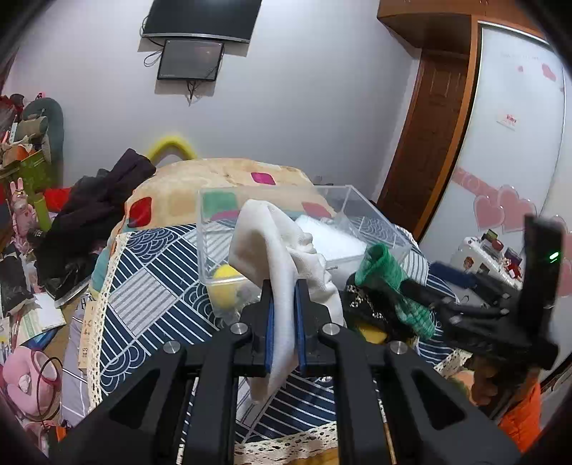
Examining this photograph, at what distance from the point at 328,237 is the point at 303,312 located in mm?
231

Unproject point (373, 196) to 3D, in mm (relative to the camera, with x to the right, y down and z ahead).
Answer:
(1021, -416, 2447)

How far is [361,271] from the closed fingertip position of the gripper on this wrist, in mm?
96

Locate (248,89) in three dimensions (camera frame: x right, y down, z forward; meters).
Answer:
(-0.265, -0.998, 1.301)

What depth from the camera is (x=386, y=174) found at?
7.336 feet

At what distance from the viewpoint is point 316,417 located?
148mm

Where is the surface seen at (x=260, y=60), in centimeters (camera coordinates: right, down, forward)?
(-18.2, -119.3, 119.7)

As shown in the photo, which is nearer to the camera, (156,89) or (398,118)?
(156,89)

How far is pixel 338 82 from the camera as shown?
150.0 cm

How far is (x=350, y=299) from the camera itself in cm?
20.8

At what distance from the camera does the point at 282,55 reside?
122.4 cm

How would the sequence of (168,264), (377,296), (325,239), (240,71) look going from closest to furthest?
(377,296), (168,264), (325,239), (240,71)

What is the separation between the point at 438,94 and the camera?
144.9cm

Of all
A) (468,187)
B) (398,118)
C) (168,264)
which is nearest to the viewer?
(168,264)

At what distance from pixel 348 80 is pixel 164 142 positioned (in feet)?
5.10

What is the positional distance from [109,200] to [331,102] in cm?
172.0

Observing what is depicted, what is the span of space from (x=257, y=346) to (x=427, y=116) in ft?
7.89

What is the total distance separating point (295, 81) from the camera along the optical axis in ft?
4.54

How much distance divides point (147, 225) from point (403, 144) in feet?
7.74

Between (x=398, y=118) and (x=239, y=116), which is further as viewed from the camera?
(x=398, y=118)

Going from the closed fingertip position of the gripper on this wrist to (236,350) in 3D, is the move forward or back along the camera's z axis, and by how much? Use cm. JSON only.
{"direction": "back", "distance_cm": 6.1}

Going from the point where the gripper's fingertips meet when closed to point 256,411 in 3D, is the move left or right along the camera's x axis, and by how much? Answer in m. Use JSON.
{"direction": "left", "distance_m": 0.027}

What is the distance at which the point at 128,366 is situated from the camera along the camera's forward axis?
0.14 m

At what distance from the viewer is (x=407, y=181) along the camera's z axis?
6.540 ft

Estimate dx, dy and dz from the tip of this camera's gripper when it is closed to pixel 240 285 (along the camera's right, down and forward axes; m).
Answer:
(-0.042, 0.015, 0.063)

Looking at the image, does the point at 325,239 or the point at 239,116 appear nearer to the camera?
the point at 325,239

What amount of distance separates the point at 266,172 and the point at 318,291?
833 mm
